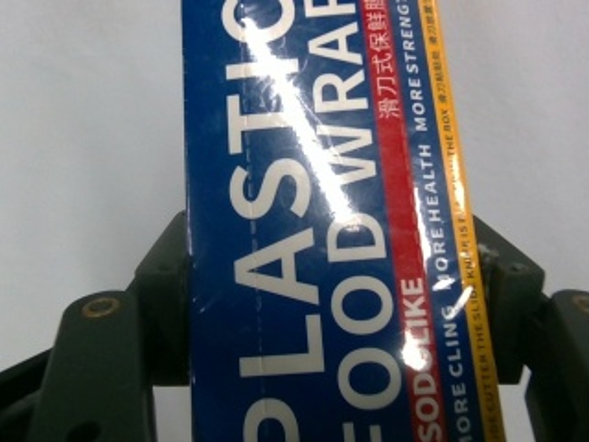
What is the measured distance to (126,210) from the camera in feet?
0.486

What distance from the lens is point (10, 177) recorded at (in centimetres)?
15.3

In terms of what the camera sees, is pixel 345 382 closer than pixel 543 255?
Yes

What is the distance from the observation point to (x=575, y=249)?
0.450 feet

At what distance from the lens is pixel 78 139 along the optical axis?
15.3 centimetres

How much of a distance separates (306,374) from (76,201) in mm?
118

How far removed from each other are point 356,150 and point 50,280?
0.125 m

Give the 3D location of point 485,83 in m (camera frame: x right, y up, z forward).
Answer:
(0.070, 0.050, 0.145)

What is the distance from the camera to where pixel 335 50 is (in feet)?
0.283

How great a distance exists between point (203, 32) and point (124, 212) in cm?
8.3

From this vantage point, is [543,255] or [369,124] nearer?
[369,124]

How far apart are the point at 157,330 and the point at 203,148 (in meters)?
0.037

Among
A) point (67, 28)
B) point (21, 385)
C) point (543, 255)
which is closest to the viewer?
point (21, 385)

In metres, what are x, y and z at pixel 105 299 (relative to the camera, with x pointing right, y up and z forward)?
(-0.034, -0.014, 0.072)

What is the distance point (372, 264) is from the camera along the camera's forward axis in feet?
0.255

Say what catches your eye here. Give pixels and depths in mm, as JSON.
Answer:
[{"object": "box", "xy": [324, 139], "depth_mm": 83}]

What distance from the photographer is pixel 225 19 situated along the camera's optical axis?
89 millimetres

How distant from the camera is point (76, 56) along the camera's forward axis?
15.8 centimetres
